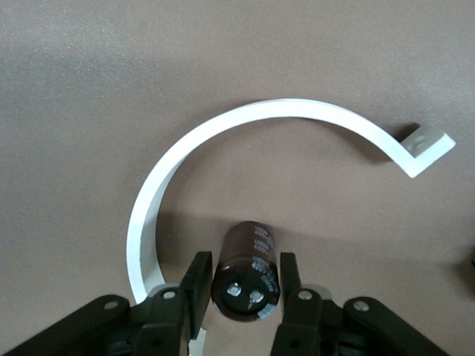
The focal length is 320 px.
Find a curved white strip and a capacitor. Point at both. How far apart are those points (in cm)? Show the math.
Curved white strip: at (427, 144), depth ≈ 14.5 cm
Capacitor: at (244, 285), depth ≈ 13.7 cm
Offset in the image plane ≈ 10.4 cm
Depth offset = 14.5 - 13.7 = 0.8 cm
Straight-line distance = sqrt(offset in the image plane^2 + depth offset^2) = sqrt(10.4^2 + 0.8^2) = 10.4 cm
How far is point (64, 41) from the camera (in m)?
0.157
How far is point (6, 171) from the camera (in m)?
0.171
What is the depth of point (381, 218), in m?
0.178
